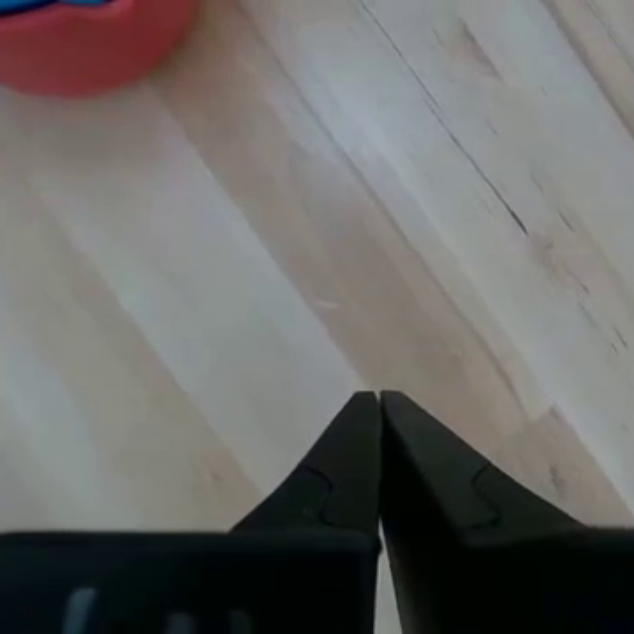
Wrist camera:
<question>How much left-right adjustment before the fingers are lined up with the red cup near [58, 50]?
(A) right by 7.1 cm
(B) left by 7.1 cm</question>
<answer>B</answer>
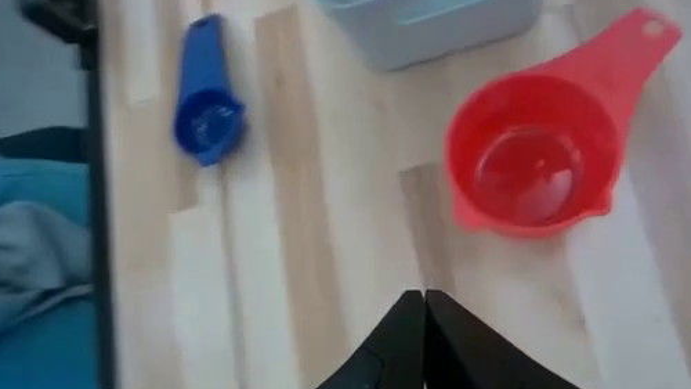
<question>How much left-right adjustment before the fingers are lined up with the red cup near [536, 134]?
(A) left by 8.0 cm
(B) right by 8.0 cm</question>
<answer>B</answer>
